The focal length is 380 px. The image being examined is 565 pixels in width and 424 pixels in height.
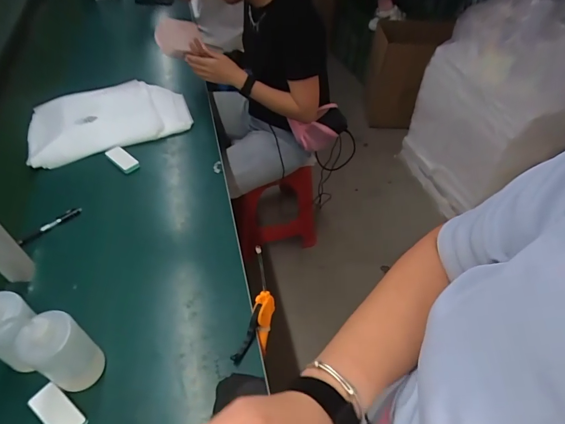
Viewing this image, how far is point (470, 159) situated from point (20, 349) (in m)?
1.53

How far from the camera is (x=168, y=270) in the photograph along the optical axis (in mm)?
784

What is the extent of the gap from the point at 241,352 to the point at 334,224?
44.07 inches

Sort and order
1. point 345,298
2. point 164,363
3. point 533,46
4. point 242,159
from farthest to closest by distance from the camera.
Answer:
point 345,298
point 533,46
point 242,159
point 164,363

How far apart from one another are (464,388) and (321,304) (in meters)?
1.49

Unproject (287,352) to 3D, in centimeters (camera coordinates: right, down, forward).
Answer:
(1.9, 58.5, 156.2)

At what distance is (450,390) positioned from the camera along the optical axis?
9.56 inches

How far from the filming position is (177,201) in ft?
2.92

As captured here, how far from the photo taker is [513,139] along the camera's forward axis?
1348 millimetres

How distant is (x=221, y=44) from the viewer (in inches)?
74.14

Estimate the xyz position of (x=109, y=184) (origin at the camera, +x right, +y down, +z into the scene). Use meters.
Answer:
(-0.419, -0.067, 0.908)

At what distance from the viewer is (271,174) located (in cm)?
122.5

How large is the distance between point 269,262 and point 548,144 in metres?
1.15

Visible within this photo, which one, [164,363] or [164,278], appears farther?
[164,278]

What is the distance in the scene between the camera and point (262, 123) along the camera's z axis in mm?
1251

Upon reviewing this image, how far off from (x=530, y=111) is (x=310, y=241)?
0.94 meters

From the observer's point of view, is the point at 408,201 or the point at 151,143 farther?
the point at 408,201

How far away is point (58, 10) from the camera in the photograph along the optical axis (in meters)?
1.36

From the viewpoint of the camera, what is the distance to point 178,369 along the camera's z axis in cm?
62.9

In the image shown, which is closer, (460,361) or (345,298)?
(460,361)

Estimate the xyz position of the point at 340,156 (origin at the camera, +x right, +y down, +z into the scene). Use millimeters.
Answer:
(207, -199, 1350)

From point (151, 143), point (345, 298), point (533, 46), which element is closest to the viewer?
point (151, 143)

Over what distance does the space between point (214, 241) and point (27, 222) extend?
1.288 feet
